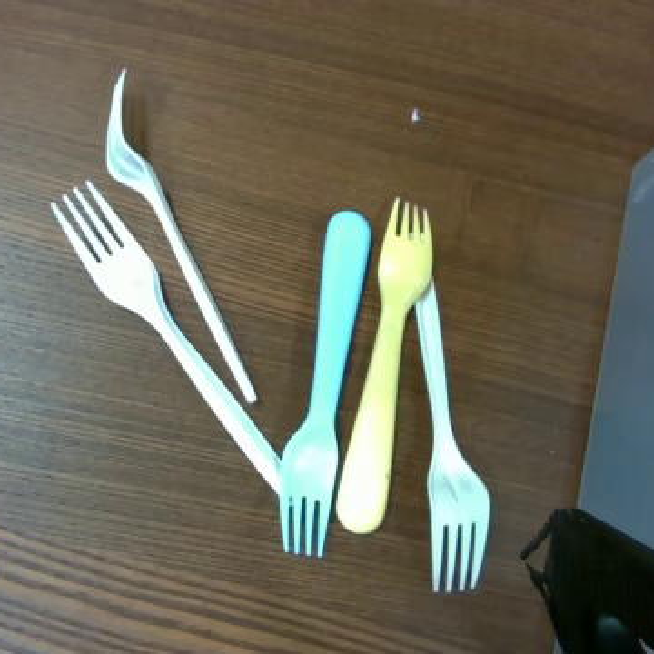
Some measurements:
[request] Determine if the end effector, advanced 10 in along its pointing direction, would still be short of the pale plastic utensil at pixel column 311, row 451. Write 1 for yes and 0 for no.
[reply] 0
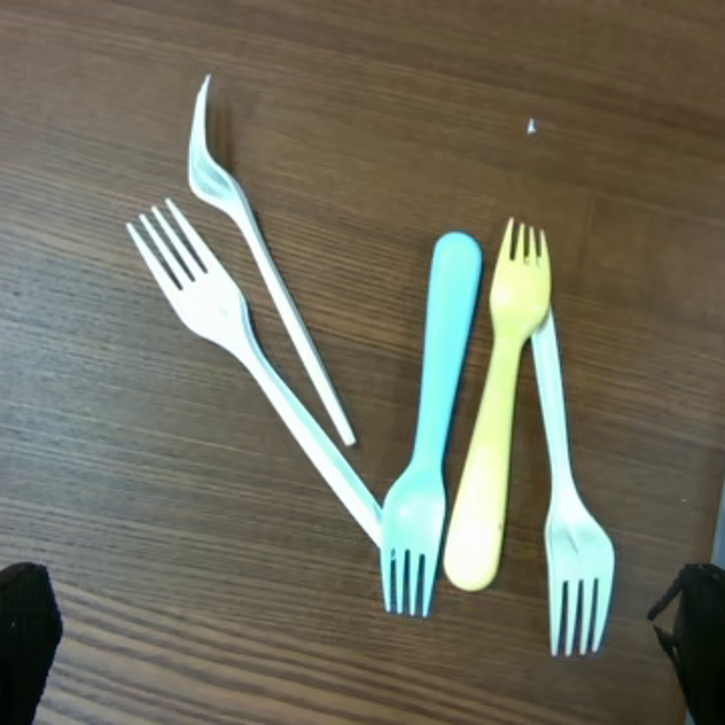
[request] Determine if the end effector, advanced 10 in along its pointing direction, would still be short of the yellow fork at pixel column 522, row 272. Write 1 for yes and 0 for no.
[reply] 0
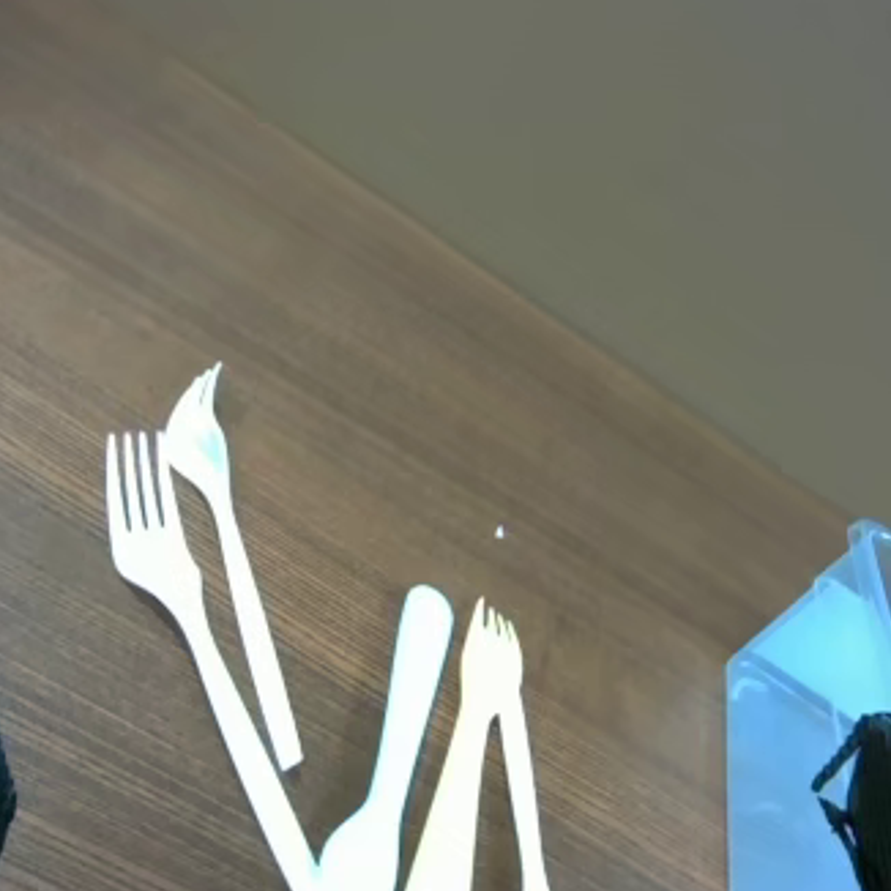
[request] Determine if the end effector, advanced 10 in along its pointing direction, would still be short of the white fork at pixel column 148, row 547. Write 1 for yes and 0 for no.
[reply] 0
